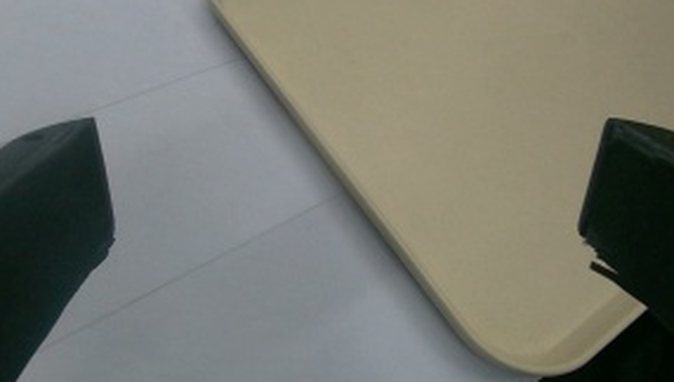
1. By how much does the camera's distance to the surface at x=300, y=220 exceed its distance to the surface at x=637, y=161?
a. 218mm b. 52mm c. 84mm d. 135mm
d. 135mm
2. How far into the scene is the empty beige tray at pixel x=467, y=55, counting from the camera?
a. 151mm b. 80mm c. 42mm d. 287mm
d. 287mm
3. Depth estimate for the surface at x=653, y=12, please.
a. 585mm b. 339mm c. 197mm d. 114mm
b. 339mm
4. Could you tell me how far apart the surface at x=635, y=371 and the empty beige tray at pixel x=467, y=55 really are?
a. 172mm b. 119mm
a. 172mm
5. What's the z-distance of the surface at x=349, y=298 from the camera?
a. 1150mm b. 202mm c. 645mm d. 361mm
b. 202mm
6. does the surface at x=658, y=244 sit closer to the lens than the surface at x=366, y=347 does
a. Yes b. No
a. Yes
